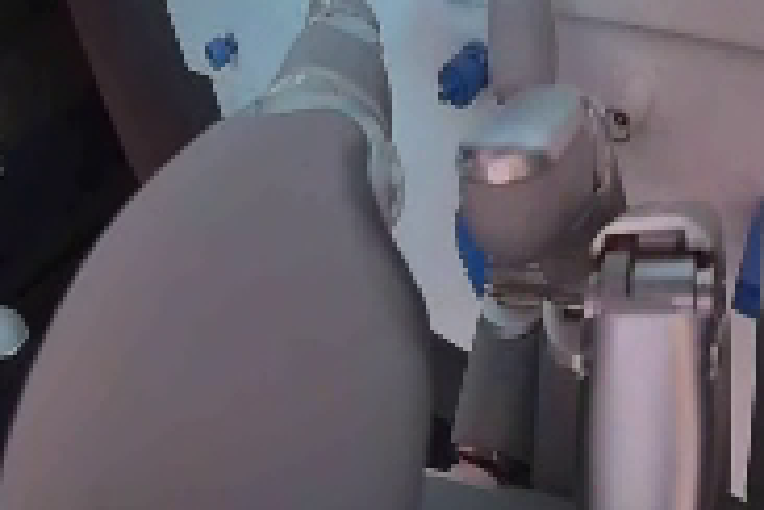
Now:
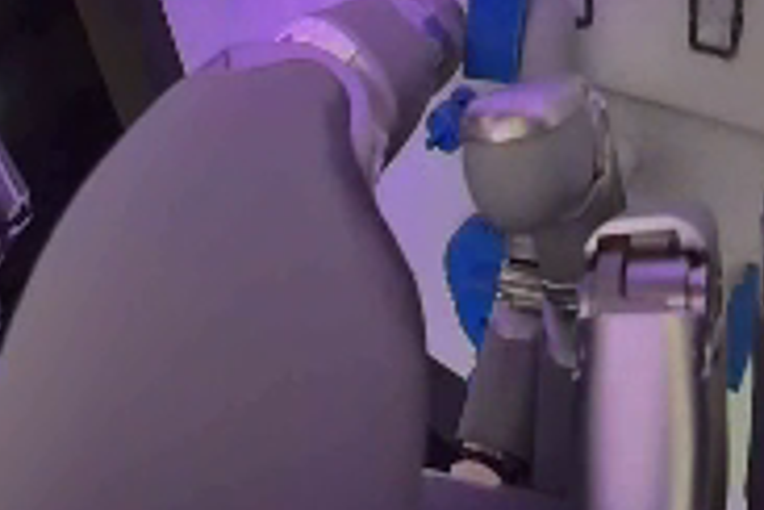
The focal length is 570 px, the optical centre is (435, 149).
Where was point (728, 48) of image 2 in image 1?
out of view
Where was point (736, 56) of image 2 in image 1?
out of view
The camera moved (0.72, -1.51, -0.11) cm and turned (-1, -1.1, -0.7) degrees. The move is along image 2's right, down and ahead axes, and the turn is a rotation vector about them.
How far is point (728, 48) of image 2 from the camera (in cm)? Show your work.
In image 1: out of view, so can't triangulate
Depth: about 11.1 cm
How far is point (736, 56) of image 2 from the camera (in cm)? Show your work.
In image 1: out of view, so can't triangulate
Depth: about 11.0 cm
